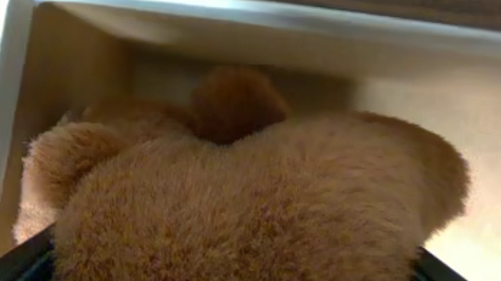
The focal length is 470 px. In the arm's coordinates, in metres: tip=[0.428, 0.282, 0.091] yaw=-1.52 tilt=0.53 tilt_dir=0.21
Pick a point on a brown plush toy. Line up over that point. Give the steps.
Brown plush toy: pixel (243, 210)
Going straight down, the gripper lands at: (223, 261)
Offset right in the image ≈ 0.006 m
Offset up in the image ≈ 0.014 m
Image right, in the arm's axes = (cos(yaw), sin(yaw)) = (cos(-1.52), sin(-1.52)) = (0.051, -0.999)
Image up, in the arm's axes = (-sin(yaw), cos(yaw)) = (0.999, 0.051)
Move = offset right × image right + offset up × image up = 0.006 × (0.051, -0.999) + 0.014 × (0.999, 0.051) = (0.014, -0.005) m
Target = tip + move = (0.428, 0.282) + (0.014, -0.005) = (0.442, 0.277) m
Length of the move = √(0.014² + (-0.005)²) = 0.015 m
Lined up before moving (within 0.02 m)? 0.015 < 0.02, so yes
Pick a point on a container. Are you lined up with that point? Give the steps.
Container: pixel (198, 10)
Going straight down, the gripper lands at: (223, 261)
Offset right in the image ≈ -0.005 m
Offset up in the image ≈ 0.052 m
Image right, in the arm's axes = (cos(yaw), sin(yaw)) = (cos(-1.52), sin(-1.52)) = (0.051, -0.999)
Image up, in the arm's axes = (-sin(yaw), cos(yaw)) = (0.999, 0.051)
Move = offset right × image right + offset up × image up = -0.005 × (0.051, -0.999) + 0.052 × (0.999, 0.051) = (0.052, 0.008) m
Target = tip + move = (0.428, 0.282) + (0.052, 0.008) = (0.480, 0.290) m
Length of the move = √(0.052² + 0.008²) = 0.053 m
Lined up (within 0.02 m)? 0.053 ≥ 0.02, so no
